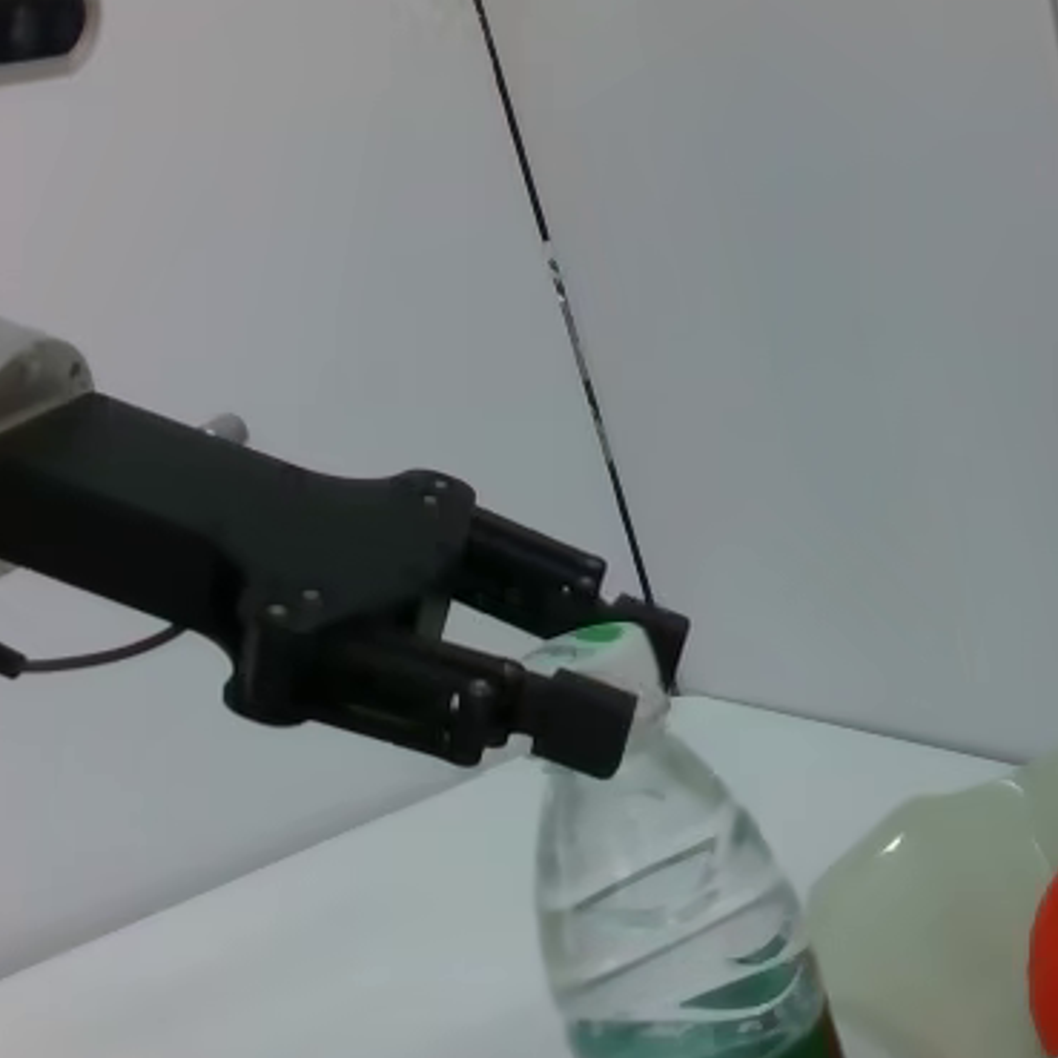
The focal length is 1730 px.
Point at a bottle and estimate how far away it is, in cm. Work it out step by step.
Pixel: (706, 1050)
Edge pixels: (567, 1028), (814, 952)
Size in the image = √((814 − 567)² + (1028 − 952)²) = 258 px
True size ≈ 5.8 cm
Depth = focal length × true size / size in the image = 1730 × 5.8 / 258 = 38.9 cm
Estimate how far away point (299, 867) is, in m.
0.857
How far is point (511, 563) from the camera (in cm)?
39.0
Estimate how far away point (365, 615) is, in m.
0.348
